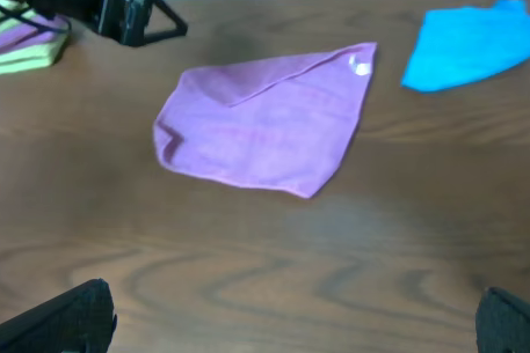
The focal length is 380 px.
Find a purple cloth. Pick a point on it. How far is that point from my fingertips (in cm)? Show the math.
Where the fingertips would meet: at (291, 315), depth ≈ 9.5 cm
Purple cloth: at (255, 125), depth ≈ 55.4 cm
Forward = object depth − fingertip depth = 55.4 − 9.5 = 45.9 cm
Right of the fingertips ≈ -5.4 cm
Down from the fingertips ≈ -11.1 cm
Total distance = √(forward² + right² + down²) = √(45.9² + (-5.4)² + (-11.1)²) = 47.5 cm
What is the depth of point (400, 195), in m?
0.476
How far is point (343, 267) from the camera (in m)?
0.436
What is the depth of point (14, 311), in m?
0.456
